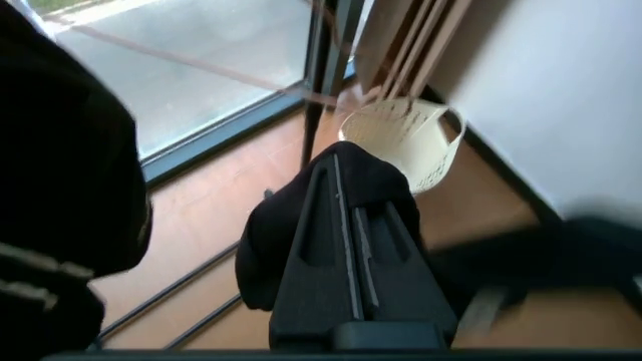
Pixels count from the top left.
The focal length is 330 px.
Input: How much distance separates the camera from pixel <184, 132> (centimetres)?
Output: roughly 130.9cm
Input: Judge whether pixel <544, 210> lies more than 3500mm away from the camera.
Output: no
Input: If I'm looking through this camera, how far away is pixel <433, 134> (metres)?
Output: roughly 1.263m
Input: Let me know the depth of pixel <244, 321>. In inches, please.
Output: roughly 43.7in
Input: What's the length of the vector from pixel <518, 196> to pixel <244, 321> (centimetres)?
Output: roughly 131.7cm
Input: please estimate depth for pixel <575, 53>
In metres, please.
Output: roughly 1.078m
